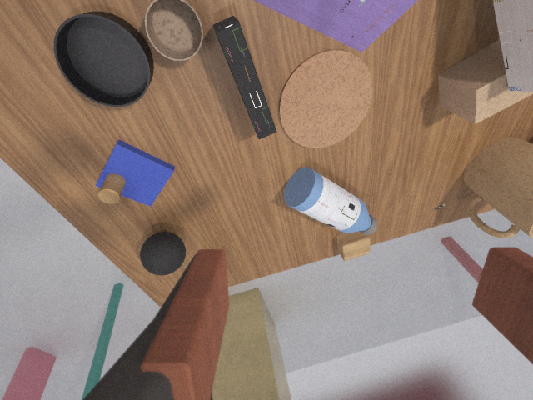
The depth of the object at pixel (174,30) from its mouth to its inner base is 21 mm.
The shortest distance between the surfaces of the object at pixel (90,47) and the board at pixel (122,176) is 44 mm.
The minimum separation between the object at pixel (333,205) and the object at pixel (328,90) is 23 mm.
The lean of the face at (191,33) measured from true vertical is 90 deg.
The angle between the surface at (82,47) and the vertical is 90 deg.
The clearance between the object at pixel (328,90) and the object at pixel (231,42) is 12 mm.
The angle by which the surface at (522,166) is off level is 88 deg.
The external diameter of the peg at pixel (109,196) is 19 mm.
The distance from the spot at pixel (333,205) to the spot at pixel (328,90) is 130 mm.
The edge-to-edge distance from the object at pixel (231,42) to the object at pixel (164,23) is 9 mm.
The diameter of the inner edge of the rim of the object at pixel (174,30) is 39 mm.
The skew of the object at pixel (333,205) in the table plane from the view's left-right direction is 38 deg.
